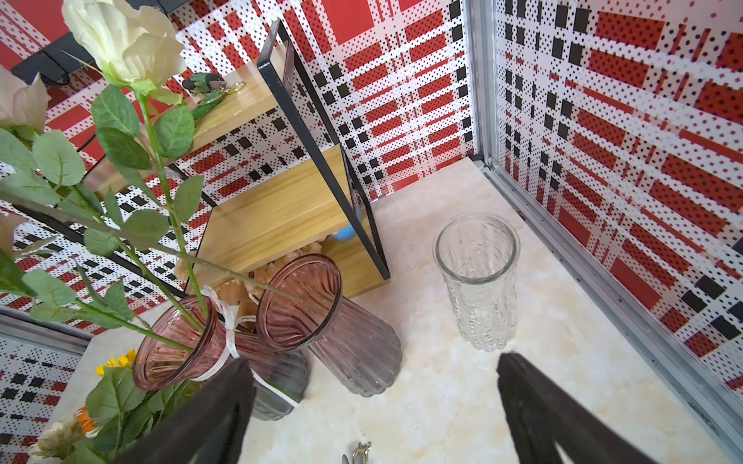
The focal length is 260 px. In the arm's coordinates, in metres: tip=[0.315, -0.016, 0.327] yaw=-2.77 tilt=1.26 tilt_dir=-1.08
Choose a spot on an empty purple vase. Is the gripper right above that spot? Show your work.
Empty purple vase: at (300, 301)
Going straight down, the gripper lands: below the image
Error right in the image ≈ -0.140 m
Error up in the image ≈ 0.123 m
Image right, in the arm's axes = (cos(yaw), sin(yaw)) = (cos(-2.77), sin(-2.77)) = (-0.932, -0.363)
Image up, in the arm's axes = (-sin(yaw), cos(yaw)) = (0.363, -0.932)
Move = error right × image right + error up × image up = -0.140 × (-0.932, -0.363) + 0.123 × (0.363, -0.932) = (0.175, -0.064) m
Target = tip + move = (0.315, -0.016) + (0.175, -0.064) = (0.490, -0.080) m
Distance to move = √(0.175² + (-0.064)²) = 0.186 m
Lined up (within 0.02 m)? 0.186 ≥ 0.02, so no
